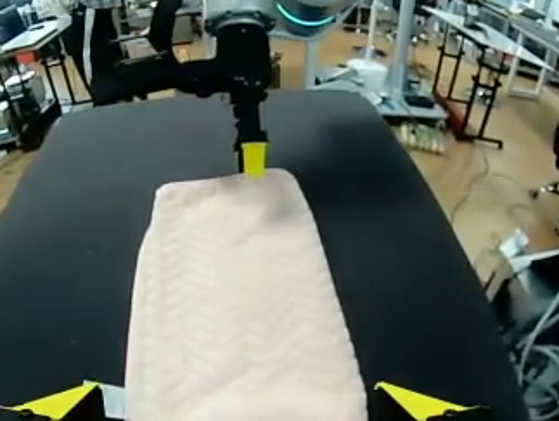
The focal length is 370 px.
Prompt: Need the farther of pixel (241, 116) and the towel at (236, 324) from the camera.
Response: That would be pixel (241, 116).

Prompt: Find the distance between pixel (184, 35) and the towel at (236, 324).
Response: I get 141.2 inches.

Prompt: For my depth test, please say which of pixel (362, 193) and pixel (154, 279) is the farther object.
Response: Pixel (362, 193) lies farther out.

Prompt: Is pixel (312, 309) nearer to the point the photo was taken from than pixel (450, 139)?
Response: yep

Prompt: Estimate how far from the lens pixel (179, 241) is.
Response: Looks like 14.9 inches.

Prompt: Give me the range from the camera to pixel (184, 35).
Response: Close to 128.3 inches.

